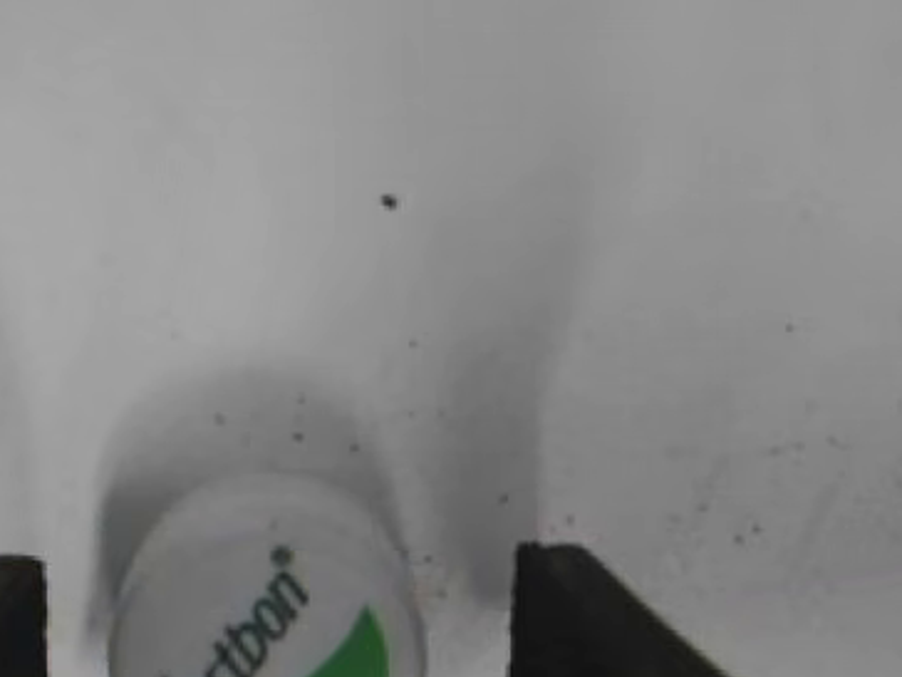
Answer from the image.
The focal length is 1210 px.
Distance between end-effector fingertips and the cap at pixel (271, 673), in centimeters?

0.9 cm

